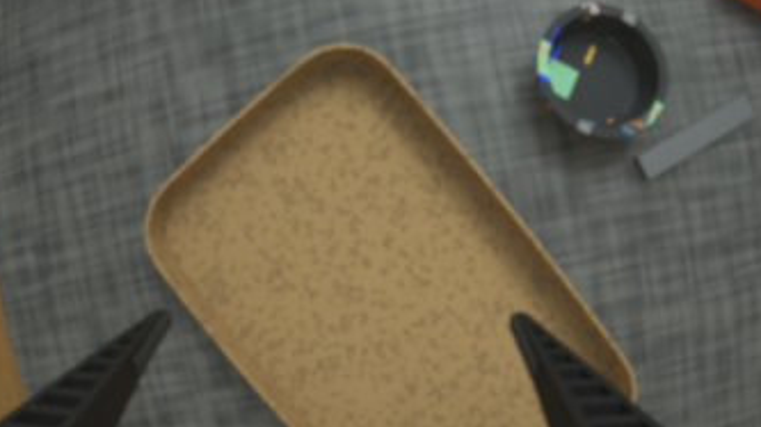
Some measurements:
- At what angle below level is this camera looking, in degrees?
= 86
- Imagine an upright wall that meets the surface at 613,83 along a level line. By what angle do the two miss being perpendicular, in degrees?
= 0
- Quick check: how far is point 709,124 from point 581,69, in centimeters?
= 6.1
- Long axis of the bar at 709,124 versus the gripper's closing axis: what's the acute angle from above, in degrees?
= 30
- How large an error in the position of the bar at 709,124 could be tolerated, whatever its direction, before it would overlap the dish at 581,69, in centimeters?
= 1.1
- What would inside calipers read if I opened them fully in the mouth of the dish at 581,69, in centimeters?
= 4.6
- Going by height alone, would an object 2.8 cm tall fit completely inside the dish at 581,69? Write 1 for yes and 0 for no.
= 0
